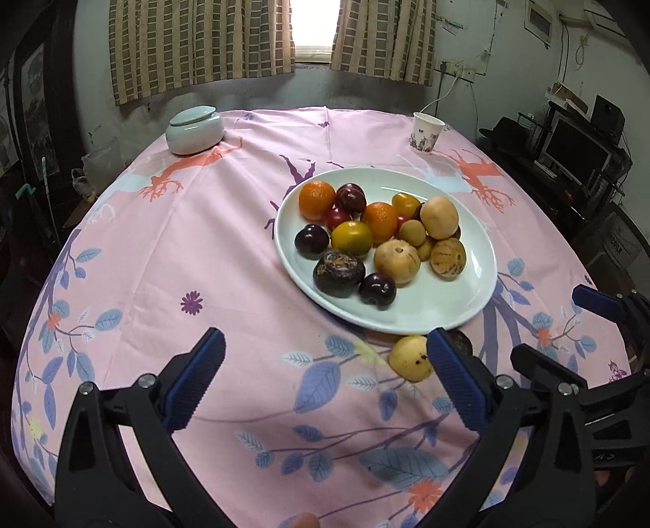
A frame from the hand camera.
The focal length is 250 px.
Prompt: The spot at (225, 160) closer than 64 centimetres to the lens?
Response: Yes

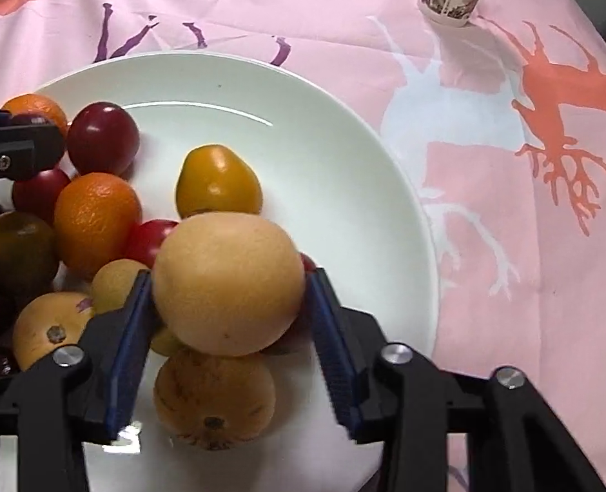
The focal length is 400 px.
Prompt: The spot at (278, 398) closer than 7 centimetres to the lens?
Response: No

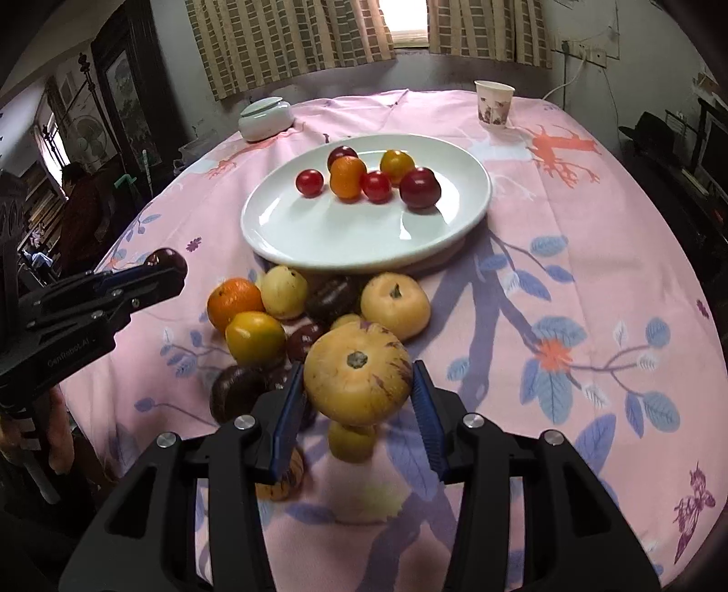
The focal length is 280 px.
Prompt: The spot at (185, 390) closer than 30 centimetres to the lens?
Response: Yes

